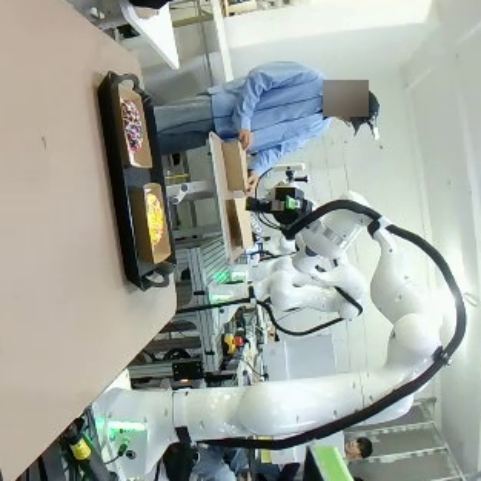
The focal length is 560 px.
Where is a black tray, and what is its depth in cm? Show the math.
Location: (143, 274)
Edges: (121, 75), (153, 287)
Apparent span = sqrt((153 - 121)^2 + (287 - 75)^2) = 214 px
Physical span ≈ 38.5 cm
Distance from the camera = focal length * physical span / apparent span = 560 * 38.5 / 214 = 100.7 cm
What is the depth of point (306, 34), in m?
4.056
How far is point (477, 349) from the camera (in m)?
3.892
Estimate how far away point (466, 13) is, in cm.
309.7
